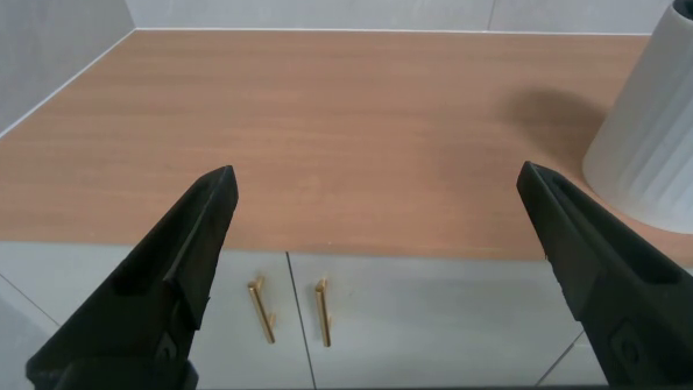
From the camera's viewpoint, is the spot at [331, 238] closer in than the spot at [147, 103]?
Yep.
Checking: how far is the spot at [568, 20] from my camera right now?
0.832 m.
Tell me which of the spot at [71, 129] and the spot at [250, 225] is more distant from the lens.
The spot at [71, 129].
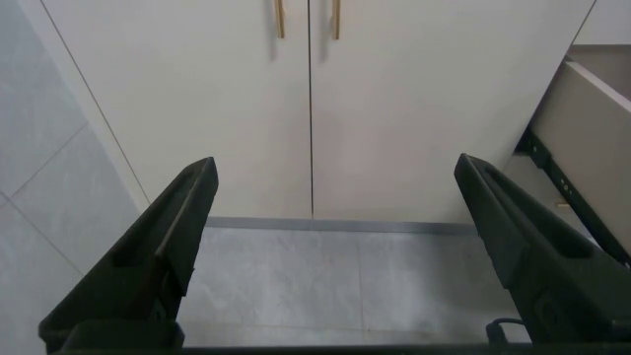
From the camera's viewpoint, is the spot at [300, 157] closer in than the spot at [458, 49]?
Nope.
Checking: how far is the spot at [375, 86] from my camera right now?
0.582 m.
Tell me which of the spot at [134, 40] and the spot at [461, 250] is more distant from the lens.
The spot at [461, 250].
